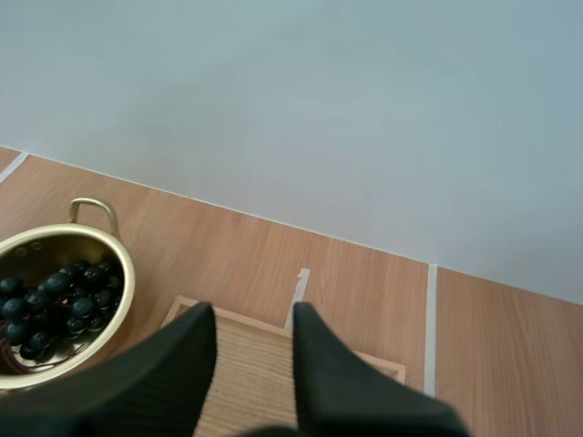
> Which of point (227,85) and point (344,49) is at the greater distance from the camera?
point (227,85)
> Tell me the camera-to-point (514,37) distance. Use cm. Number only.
24.4
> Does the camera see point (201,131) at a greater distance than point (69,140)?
No.
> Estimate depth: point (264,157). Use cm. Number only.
40.2
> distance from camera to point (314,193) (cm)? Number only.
42.8
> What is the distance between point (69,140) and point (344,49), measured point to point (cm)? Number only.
39.4
